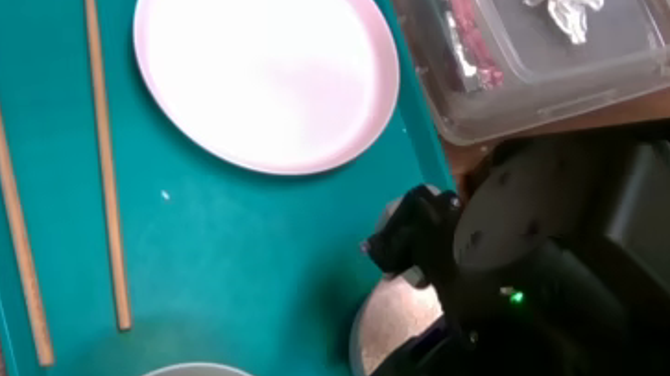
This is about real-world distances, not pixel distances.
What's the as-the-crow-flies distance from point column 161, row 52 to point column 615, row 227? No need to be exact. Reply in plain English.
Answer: Close to 33 centimetres.
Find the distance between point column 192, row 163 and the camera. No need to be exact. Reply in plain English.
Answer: It's about 40 centimetres away.
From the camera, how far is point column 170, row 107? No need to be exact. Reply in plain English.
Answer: Estimated at 39 centimetres.
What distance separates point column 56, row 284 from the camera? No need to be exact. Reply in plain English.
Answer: The depth is 35 centimetres.
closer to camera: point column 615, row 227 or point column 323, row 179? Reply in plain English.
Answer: Point column 615, row 227 is nearer the lens.
